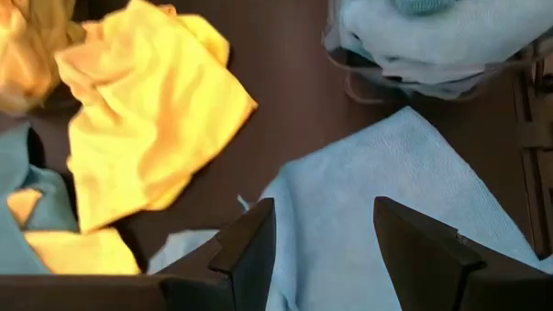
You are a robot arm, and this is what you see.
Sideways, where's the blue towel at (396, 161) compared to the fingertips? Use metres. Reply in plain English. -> I need to move sideways to line up with the blue towel at (396, 161), and the move is 0.091 m to the right.
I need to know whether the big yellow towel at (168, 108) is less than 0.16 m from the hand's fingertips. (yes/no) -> no
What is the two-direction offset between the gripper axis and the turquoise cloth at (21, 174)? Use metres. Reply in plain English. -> Aligning the claw with the turquoise cloth at (21, 174) in the gripper frame takes 0.356 m to the left and 0.085 m down.
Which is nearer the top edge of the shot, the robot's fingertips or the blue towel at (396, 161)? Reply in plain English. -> The blue towel at (396, 161) is nearer the top of the shot than the robot's fingertips.
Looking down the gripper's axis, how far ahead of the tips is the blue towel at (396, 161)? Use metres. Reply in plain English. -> The forward distance from the fingertips along the tool axis to the blue towel at (396, 161) is 0.186 m.
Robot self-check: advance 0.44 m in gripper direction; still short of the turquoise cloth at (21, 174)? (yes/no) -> no
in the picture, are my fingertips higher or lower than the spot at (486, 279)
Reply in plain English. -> In the picture, the fingertips appear higher than the spot at (486, 279).
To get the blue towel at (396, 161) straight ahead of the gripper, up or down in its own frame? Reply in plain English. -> To aim directly at the blue towel at (396, 161), the end effector must shift, in its own frame, down.
